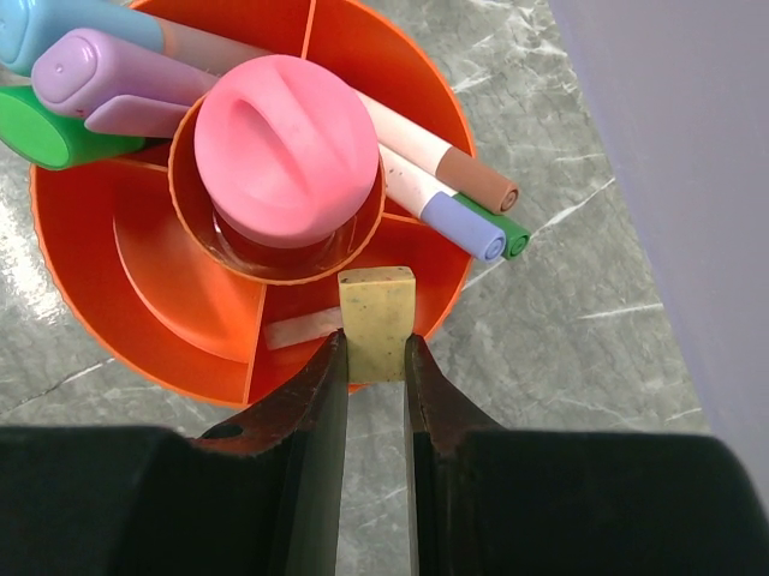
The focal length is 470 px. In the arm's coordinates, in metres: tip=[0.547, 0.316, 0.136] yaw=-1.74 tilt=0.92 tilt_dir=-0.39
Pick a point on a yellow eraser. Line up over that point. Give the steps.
Yellow eraser: pixel (377, 297)
Where the gripper would land: (376, 343)
Error right in the picture ≈ -0.002 m
Error up in the picture ≈ 0.015 m
Picture right, in the arm's axes = (cos(yaw), sin(yaw)) = (cos(-1.74), sin(-1.74)) = (-0.168, -0.986)
Picture up, in the arm's axes = (-sin(yaw), cos(yaw)) = (0.986, -0.168)
Move = error right × picture right + error up × picture up = -0.002 × (-0.168, -0.986) + 0.015 × (0.986, -0.168) = (0.015, -0.001) m
Goal = tip + move = (0.547, 0.316) + (0.015, -0.001) = (0.562, 0.315) m
Length of the move = √(0.015² + (-0.001)²) = 0.015 m
Lined up before moving (within 0.02 m)? 0.015 < 0.02, so yes
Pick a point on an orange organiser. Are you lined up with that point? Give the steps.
Orange organiser: pixel (180, 309)
Where the gripper would land: (376, 343)
Error right in the picture ≈ -0.070 m
Error up in the picture ≈ 0.008 m
Picture right, in the arm's axes = (cos(yaw), sin(yaw)) = (cos(-1.74), sin(-1.74)) = (-0.168, -0.986)
Picture up, in the arm's axes = (-sin(yaw), cos(yaw)) = (0.986, -0.168)
Move = error right × picture right + error up × picture up = -0.070 × (-0.168, -0.986) + 0.008 × (0.986, -0.168) = (0.020, 0.068) m
Goal = tip + move = (0.547, 0.316) + (0.020, 0.068) = (0.567, 0.384) m
Length of the move = √(0.020² + 0.068²) = 0.071 m
Lined up (within 0.02 m)? 0.071 ≥ 0.02, so no
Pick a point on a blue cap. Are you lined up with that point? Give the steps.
Blue cap: pixel (447, 216)
Where the gripper would land: (376, 343)
Error right in the picture ≈ 0.026 m
Error up in the picture ≈ 0.042 m
Picture right, in the arm's axes = (cos(yaw), sin(yaw)) = (cos(-1.74), sin(-1.74)) = (-0.168, -0.986)
Picture up, in the arm's axes = (-sin(yaw), cos(yaw)) = (0.986, -0.168)
Move = error right × picture right + error up × picture up = 0.026 × (-0.168, -0.986) + 0.042 × (0.986, -0.168) = (0.037, -0.033) m
Goal = tip + move = (0.547, 0.316) + (0.037, -0.033) = (0.584, 0.283) m
Length of the move = √(0.037² + (-0.033)²) = 0.050 m
Lined up (within 0.02 m)? 0.050 ≥ 0.02, so no
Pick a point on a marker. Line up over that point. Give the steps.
Marker: pixel (33, 23)
Where the gripper would land: (376, 343)
Error right in the picture ≈ -0.088 m
Error up in the picture ≈ 0.080 m
Picture right, in the arm's axes = (cos(yaw), sin(yaw)) = (cos(-1.74), sin(-1.74)) = (-0.168, -0.986)
Picture up, in the arm's axes = (-sin(yaw), cos(yaw)) = (0.986, -0.168)
Move = error right × picture right + error up × picture up = -0.088 × (-0.168, -0.986) + 0.080 × (0.986, -0.168) = (0.094, 0.073) m
Goal = tip + move = (0.547, 0.316) + (0.094, 0.073) = (0.641, 0.389) m
Length of the move = √(0.094² + 0.073²) = 0.119 m
Lined up before moving (within 0.02 m)? 0.119 ≥ 0.02, so no
